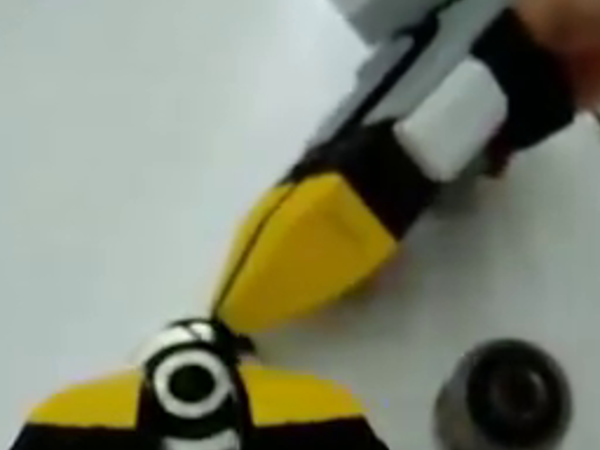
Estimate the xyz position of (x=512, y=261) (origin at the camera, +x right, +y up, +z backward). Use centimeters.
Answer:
(8.7, -1.7, -19.1)

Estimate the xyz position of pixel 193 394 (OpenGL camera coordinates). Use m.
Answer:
(-0.026, -0.045, -0.124)

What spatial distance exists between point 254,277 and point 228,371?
0.03m

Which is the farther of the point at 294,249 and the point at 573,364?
the point at 573,364

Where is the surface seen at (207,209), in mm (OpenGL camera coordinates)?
(-37, 6, -199)

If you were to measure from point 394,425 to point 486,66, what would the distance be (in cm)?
10.6

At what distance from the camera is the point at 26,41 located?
0.30 m

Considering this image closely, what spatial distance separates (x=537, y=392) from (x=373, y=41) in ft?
0.47

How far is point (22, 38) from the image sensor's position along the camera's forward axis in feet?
1.01

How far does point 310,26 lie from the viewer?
13.05 inches

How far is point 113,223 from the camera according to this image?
18.9cm

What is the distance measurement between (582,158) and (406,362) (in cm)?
16.5

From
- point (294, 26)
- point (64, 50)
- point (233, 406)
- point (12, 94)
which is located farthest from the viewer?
point (294, 26)

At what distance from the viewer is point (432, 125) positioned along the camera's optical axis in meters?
0.13

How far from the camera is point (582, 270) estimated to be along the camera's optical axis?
188 mm

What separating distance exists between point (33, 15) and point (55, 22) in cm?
3.7

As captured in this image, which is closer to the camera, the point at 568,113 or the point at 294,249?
the point at 294,249

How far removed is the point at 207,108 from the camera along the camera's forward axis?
250mm

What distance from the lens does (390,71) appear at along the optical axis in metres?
0.17

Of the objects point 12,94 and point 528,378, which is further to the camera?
point 12,94

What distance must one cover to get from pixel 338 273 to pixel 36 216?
0.434 ft

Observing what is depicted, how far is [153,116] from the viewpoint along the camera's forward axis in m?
0.24

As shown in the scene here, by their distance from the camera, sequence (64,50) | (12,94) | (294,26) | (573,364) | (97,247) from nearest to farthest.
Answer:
(573,364) < (97,247) < (12,94) < (64,50) < (294,26)
